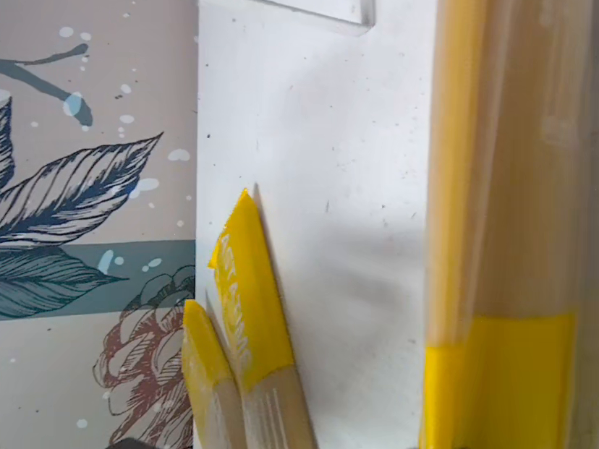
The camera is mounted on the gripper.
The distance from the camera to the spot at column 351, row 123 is 10.4 in.
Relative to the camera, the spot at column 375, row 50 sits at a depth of 9.4 in.
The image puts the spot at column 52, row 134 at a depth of 28.5 in.
